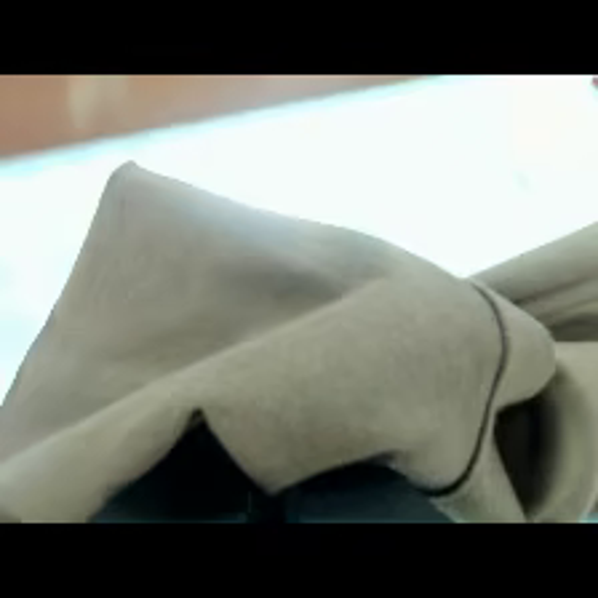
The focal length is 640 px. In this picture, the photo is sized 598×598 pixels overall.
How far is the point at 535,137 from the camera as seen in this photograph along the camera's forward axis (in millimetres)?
1035

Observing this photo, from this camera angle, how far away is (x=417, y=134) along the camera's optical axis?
3.195 ft

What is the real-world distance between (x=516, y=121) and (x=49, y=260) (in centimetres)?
76.4

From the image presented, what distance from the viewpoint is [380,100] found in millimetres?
993

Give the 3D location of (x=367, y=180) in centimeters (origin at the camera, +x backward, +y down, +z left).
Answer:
(-90.0, -18.1, -12.4)

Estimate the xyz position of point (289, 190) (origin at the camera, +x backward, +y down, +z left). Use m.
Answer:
(-0.858, -0.159, -0.015)

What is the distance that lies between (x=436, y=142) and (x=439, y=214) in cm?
14.2

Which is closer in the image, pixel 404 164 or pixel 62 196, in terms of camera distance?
pixel 62 196

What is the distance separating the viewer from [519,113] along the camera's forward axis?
105.7 cm

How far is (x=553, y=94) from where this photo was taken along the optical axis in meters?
1.110

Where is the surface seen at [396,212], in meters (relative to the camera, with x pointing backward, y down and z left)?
(-0.883, -0.134, -0.162)

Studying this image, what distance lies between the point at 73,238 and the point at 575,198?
0.738m

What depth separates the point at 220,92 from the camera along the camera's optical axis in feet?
3.013

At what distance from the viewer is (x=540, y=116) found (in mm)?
1068

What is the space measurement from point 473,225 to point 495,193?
0.269 ft

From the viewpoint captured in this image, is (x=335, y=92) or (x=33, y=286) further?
(x=335, y=92)

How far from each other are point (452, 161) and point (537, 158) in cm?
15.6

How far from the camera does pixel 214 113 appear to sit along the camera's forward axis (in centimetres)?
89.6

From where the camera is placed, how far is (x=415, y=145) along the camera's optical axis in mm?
960

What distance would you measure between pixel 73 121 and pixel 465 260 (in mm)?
550

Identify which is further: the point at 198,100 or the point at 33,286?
the point at 198,100
